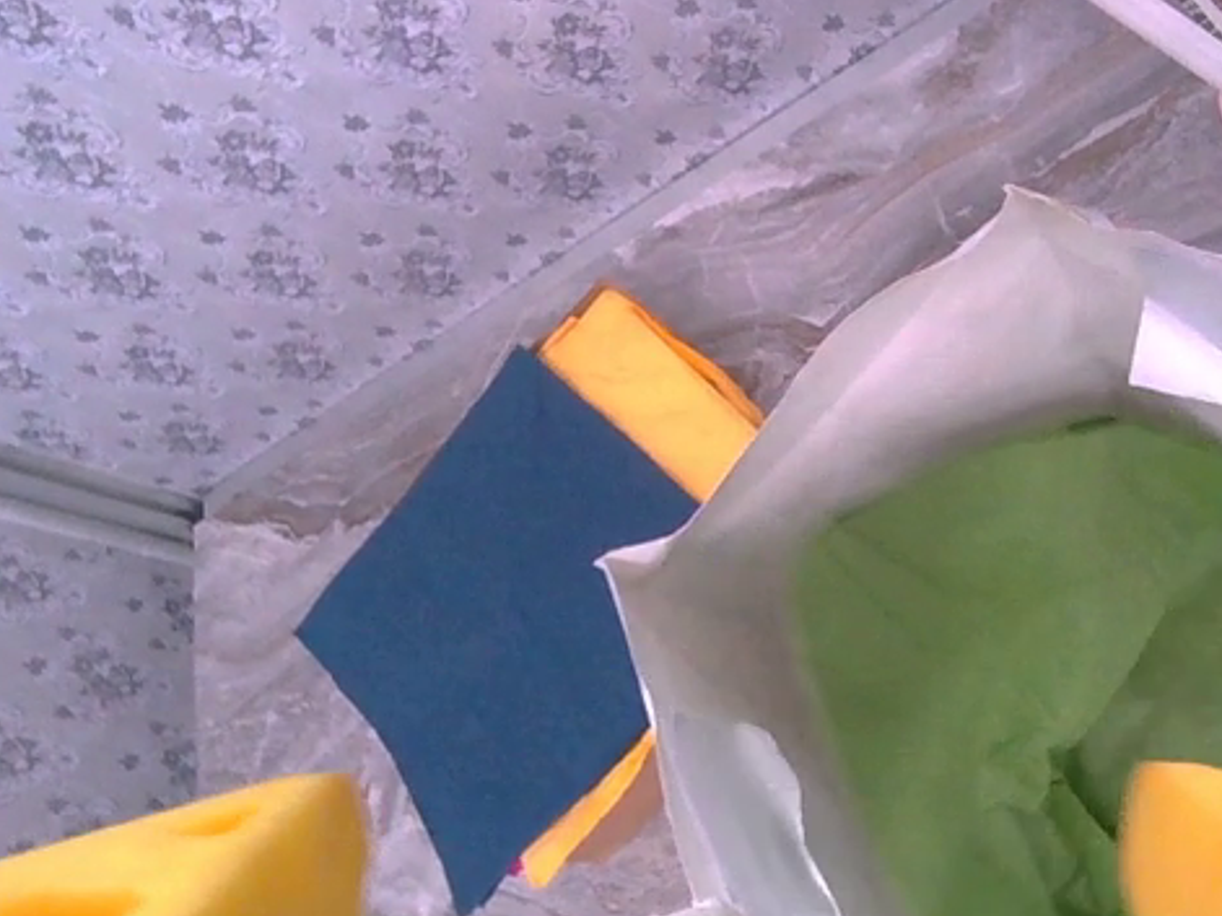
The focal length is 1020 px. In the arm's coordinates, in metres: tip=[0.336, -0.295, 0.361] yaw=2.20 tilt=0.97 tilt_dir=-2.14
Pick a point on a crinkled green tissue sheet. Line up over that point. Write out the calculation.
Crinkled green tissue sheet: at (1057, 611)
Spot straight below the gripper: (1181, 889)
Error right in the image ~ 0.001 m
Error up in the image ~ 0.060 m
Image right, in the arm's axes = (cos(yaw), sin(yaw)) = (cos(2.20), sin(2.20)) = (-0.589, 0.808)
Image up, in the arm's axes = (-sin(yaw), cos(yaw)) = (-0.808, -0.589)
Move = error right * image right + error up * image up = 0.001 * (-0.589, 0.808) + 0.060 * (-0.808, -0.589) = (-0.049, -0.035) m
New position = tip + move = (0.336, -0.295) + (-0.049, -0.035) = (0.287, -0.330) m
Length of the move = sqrt((-0.049)**2 + (-0.035)**2) = 0.060 m
Lined up to begin with (within 0.02 m)? 0.060 >= 0.02, so no
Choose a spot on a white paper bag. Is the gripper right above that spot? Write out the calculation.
White paper bag: at (1062, 317)
Spot straight below the gripper: (1181, 889)
Error right in the image ~ 0.020 m, ignoring height (the point only appears left of the landing spot because of the viewpoint)
Error up in the image ~ 0.106 m
Image right, in the arm's axes = (cos(yaw), sin(yaw)) = (cos(2.20), sin(2.20)) = (-0.589, 0.808)
Image up, in the arm's axes = (-sin(yaw), cos(yaw)) = (-0.808, -0.589)
Move = error right * image right + error up * image up = 0.020 * (-0.589, 0.808) + 0.106 * (-0.808, -0.589) = (-0.097, -0.046) m
New position = tip + move = (0.336, -0.295) + (-0.097, -0.046) = (0.239, -0.341) m
Length of the move = sqrt((-0.097)**2 + (-0.046)**2) = 0.107 m
Lined up (within 0.02 m)? 0.107 >= 0.02, so no
